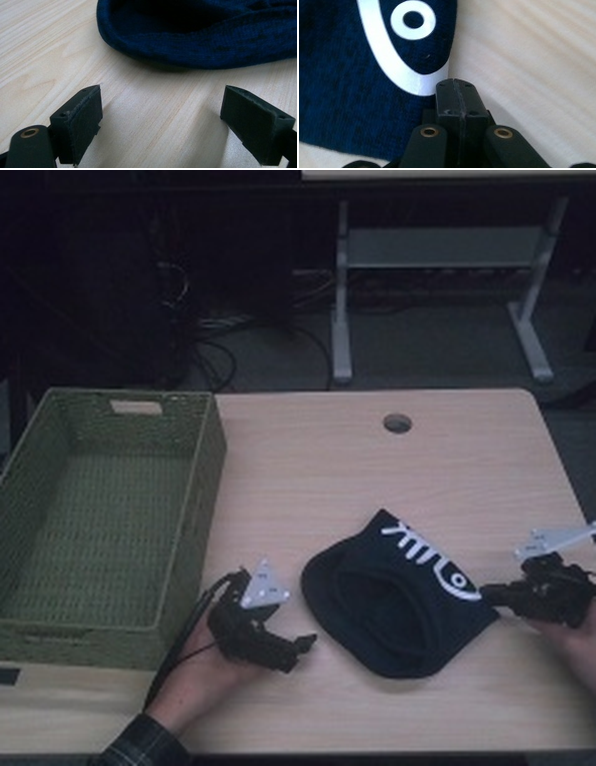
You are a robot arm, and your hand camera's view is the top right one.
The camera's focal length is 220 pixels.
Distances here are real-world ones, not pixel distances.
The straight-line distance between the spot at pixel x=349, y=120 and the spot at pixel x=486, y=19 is 0.105 meters.
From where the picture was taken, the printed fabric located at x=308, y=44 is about 0.129 meters away.
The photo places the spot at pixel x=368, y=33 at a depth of 0.125 meters.
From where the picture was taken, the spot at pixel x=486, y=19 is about 0.147 meters away.
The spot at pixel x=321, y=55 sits 0.127 meters from the camera.
